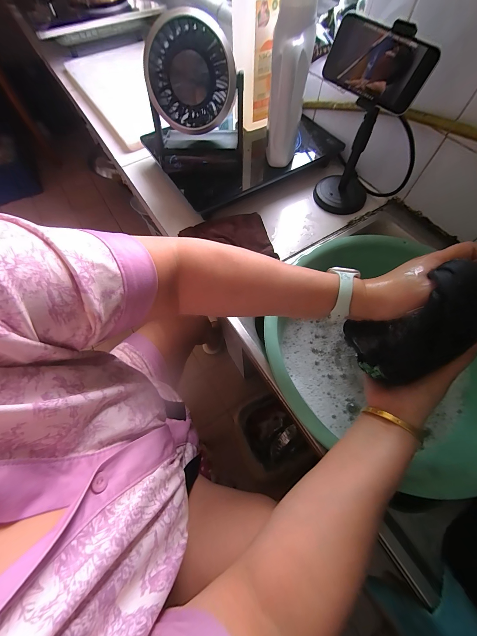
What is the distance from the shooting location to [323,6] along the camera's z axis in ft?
2.038

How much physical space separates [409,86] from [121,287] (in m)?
0.457

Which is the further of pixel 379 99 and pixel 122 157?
pixel 122 157

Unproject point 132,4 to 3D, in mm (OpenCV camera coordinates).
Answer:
(-377, -1109, 884)

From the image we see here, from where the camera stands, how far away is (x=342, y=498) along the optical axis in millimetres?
240

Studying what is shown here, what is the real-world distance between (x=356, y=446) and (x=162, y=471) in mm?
210

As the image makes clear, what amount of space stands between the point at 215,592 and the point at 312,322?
40.3 cm

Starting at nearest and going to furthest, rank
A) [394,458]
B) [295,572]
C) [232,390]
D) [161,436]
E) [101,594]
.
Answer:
[101,594] → [295,572] → [394,458] → [161,436] → [232,390]

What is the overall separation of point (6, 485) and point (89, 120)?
911 mm

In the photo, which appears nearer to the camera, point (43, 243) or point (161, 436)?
point (43, 243)

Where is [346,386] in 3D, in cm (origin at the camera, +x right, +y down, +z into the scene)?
(19.3, 12.4, 44.7)

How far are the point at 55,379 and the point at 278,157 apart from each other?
1.722 ft

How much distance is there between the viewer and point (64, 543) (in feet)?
0.576

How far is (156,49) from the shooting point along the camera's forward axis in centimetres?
38.5

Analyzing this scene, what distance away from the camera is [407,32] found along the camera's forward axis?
320mm

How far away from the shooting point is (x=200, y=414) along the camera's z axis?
1092 millimetres

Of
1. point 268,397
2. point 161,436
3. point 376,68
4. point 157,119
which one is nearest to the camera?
point 161,436

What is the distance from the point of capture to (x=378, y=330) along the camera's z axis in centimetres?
28.7

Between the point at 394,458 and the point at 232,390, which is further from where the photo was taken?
the point at 232,390

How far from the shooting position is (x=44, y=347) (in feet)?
0.619

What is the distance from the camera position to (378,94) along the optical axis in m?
0.361

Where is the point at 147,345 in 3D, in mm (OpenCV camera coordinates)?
(-229, 71, 630)

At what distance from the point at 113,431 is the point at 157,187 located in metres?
0.527
